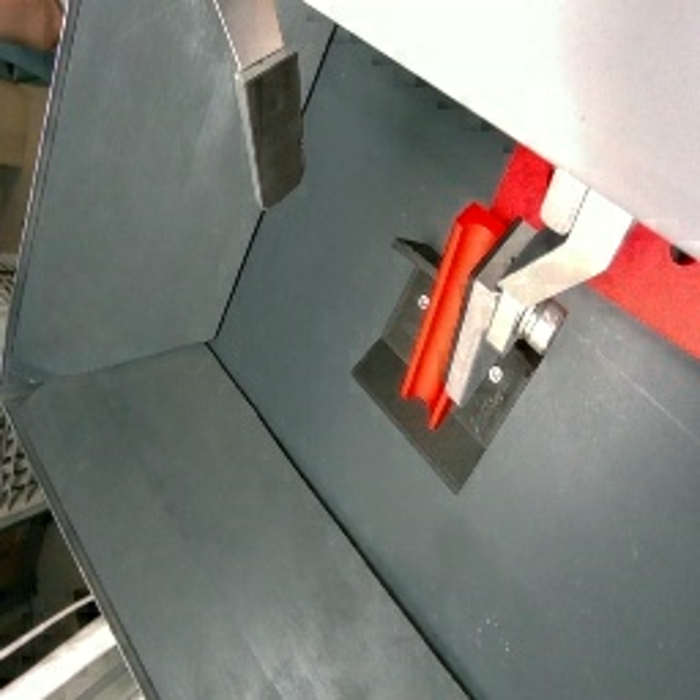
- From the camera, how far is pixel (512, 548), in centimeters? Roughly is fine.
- roughly 36 cm
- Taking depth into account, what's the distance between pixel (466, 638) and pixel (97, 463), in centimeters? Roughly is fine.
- roughly 41 cm
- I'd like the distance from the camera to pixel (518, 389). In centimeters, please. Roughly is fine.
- roughly 34 cm
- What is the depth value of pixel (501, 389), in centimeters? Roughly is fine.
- roughly 35 cm
